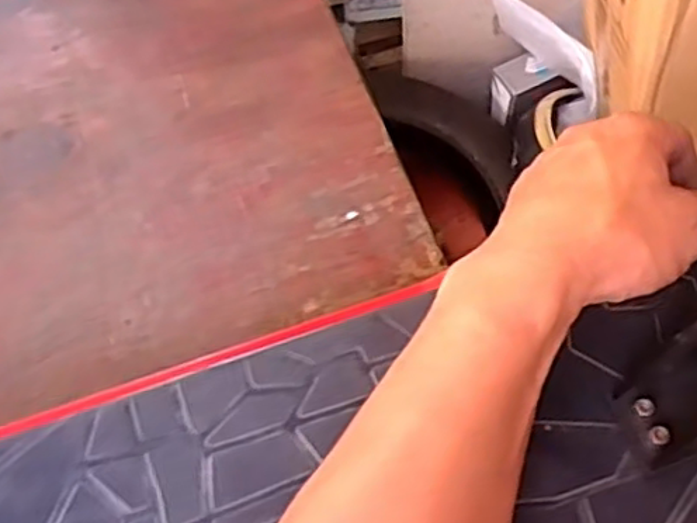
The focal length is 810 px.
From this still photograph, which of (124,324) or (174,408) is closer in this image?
(174,408)

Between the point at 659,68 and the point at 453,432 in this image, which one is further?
the point at 659,68

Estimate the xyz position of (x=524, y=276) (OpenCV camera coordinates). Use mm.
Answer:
(71, 6, 315)

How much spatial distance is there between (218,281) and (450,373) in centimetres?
24.2

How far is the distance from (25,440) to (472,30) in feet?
2.189

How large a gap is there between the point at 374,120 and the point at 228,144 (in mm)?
101

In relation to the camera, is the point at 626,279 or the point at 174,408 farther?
the point at 174,408

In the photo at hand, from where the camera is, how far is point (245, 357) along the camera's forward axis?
0.392 m

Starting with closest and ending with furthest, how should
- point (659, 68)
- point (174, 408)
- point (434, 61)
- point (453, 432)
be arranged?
point (453, 432) → point (174, 408) → point (659, 68) → point (434, 61)

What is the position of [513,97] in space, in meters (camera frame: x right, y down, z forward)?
(0.182, -0.178, 0.865)

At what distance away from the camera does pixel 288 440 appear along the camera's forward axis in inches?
14.59

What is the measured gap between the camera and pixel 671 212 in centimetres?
33.5

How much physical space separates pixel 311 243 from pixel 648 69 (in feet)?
0.943

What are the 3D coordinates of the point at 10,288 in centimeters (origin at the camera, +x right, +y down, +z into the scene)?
(-19.8, 1.6, 50.7)

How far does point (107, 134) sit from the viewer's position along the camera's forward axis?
1.876ft

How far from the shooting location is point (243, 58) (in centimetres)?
60.4

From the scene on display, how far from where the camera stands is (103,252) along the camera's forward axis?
523mm

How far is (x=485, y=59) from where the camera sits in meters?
0.912

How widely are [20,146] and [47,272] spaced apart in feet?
0.350

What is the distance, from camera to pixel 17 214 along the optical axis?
544mm

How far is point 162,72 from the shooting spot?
23.59 inches

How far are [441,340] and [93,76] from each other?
1.284 ft

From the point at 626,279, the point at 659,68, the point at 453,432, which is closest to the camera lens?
the point at 453,432
